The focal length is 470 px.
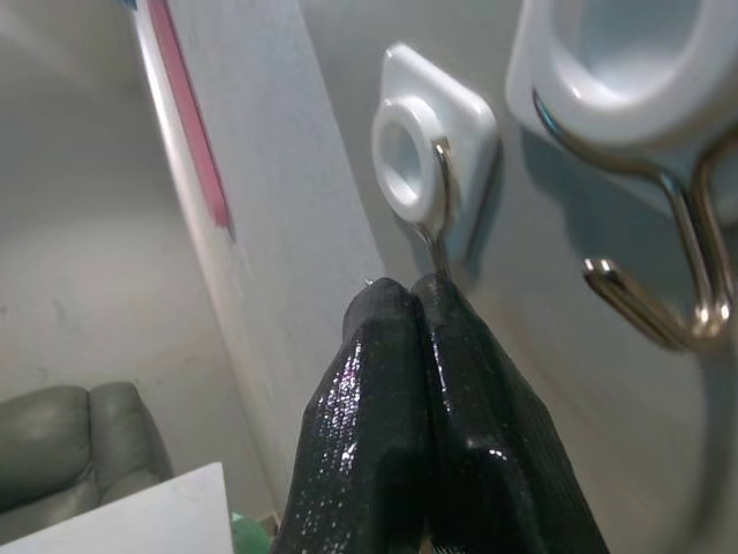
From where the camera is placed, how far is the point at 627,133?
6.1 centimetres

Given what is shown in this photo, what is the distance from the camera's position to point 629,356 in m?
0.074

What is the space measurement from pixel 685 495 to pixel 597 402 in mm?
18

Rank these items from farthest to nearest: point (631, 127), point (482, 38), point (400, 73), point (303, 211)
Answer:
point (303, 211), point (400, 73), point (482, 38), point (631, 127)

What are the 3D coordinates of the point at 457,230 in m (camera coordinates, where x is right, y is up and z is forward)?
(0.020, 0.010, 0.109)

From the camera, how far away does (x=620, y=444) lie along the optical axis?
82 millimetres

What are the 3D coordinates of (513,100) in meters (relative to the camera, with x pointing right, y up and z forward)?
(0.025, 0.030, 0.081)

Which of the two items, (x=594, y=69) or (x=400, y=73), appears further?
(x=400, y=73)

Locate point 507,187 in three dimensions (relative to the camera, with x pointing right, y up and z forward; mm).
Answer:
(27, 16, 91)

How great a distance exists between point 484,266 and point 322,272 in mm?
150

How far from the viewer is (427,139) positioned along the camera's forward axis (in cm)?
10.1

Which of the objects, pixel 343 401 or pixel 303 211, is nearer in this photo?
pixel 343 401

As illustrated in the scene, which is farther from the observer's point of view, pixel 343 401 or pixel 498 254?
pixel 498 254

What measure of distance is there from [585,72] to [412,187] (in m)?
0.056

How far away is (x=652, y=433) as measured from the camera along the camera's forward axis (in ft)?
0.245

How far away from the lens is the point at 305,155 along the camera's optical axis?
0.215 m

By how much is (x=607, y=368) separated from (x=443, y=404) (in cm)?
3.4

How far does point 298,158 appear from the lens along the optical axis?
226 mm

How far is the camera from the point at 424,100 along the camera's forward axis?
102 millimetres

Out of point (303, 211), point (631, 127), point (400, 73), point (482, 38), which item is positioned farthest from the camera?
point (303, 211)

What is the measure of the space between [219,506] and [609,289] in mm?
856

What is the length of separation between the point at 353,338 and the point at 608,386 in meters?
0.045

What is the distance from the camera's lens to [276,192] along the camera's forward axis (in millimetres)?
290
